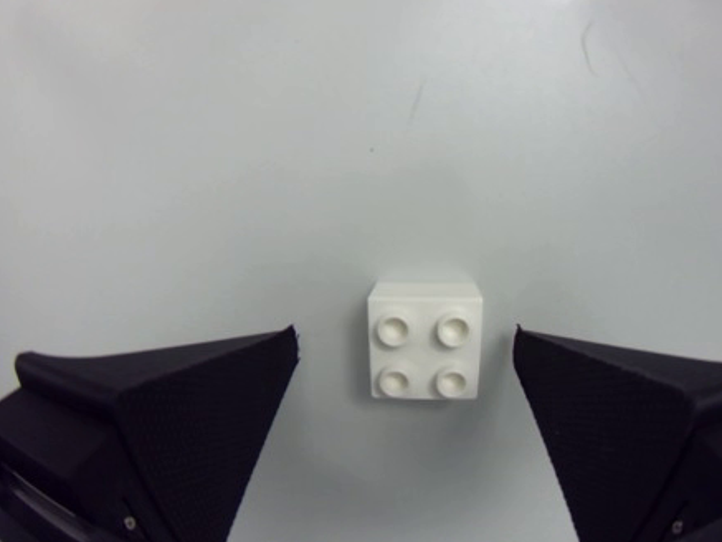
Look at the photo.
(1) How far does point <590, 10> lie from the point of view of this shot (centimetres)?
Solution: 8.7cm
(2) what is distance of point <375, 437> to the camera
Report lengths in centimetres.
Solution: 13.3cm
(3) Relative to point <217, 395>, how far back does the white brick at <423, 339> sit (centimetres)?
Solution: 2.8cm
(4) How far does the camera sit from point <562, 58> (centimetres)?
Solution: 9.4cm
(5) Can you measure the white brick at <423, 339> to point <318, 242> (centimetres)?
Solution: 4.6cm
(6) Estimate, in the real 3D scene, the distance from point <590, 10> to point <370, 256>. Report lengths in centimetres.
Solution: 11.6cm
(7) Work out how far point <370, 256> is from the camera's viewpoint. Report lengths in centimetres.
Solution: 11.9cm
